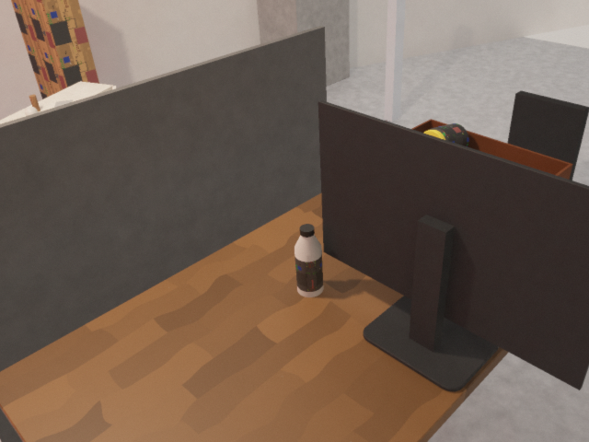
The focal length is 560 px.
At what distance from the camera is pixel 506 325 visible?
3.010 feet

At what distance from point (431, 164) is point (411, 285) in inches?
10.34

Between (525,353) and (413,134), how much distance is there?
40.2cm

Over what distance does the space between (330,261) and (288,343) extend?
275 mm

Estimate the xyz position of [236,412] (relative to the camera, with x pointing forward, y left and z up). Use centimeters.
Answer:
(97.1, 10.0, -32.8)

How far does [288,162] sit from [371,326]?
0.90 m

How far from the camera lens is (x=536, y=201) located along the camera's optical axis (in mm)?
781

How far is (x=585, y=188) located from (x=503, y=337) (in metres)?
0.32

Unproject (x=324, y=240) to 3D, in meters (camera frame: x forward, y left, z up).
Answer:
(1.187, -0.064, -0.042)

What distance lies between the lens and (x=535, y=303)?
2.810ft

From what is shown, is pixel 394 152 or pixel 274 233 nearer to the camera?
pixel 394 152

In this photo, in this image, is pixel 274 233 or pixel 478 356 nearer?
pixel 478 356

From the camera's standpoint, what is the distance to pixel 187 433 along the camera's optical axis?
37.09 inches

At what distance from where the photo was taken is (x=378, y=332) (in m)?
1.09

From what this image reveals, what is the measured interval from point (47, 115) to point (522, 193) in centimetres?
102.5

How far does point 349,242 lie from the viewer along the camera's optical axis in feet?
3.70

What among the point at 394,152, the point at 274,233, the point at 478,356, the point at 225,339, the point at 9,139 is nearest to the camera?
the point at 394,152

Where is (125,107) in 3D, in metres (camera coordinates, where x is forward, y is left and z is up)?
(1.408, 0.416, 0.281)

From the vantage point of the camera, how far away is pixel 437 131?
1.38 metres

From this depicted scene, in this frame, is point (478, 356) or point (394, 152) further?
point (478, 356)

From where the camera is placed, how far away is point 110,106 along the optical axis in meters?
1.38

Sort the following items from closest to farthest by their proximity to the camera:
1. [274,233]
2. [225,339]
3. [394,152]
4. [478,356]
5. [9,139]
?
1. [394,152]
2. [478,356]
3. [225,339]
4. [9,139]
5. [274,233]

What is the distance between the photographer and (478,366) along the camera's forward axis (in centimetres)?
100.7
